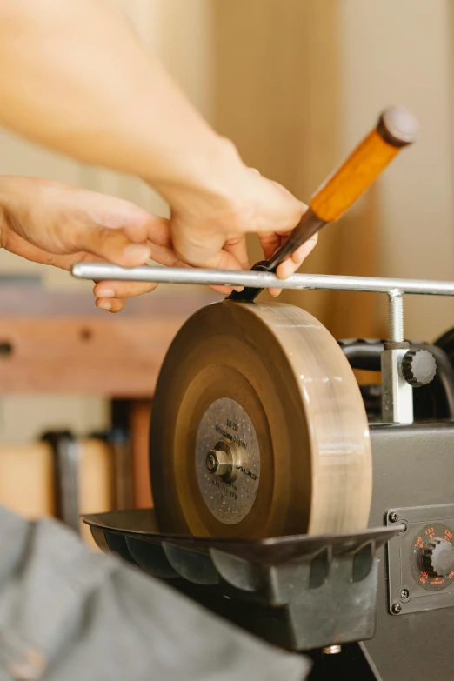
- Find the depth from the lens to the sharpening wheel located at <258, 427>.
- 99.2 cm
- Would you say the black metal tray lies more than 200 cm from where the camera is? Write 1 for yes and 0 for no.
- 0
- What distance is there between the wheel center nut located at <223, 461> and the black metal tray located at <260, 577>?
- 16.1 cm
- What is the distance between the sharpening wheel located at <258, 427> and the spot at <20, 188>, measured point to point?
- 39.7 cm
